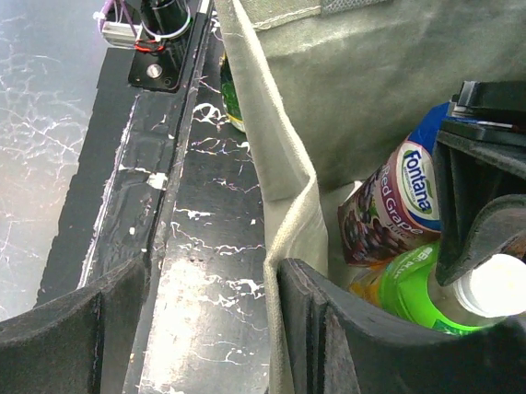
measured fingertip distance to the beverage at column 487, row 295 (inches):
5.7
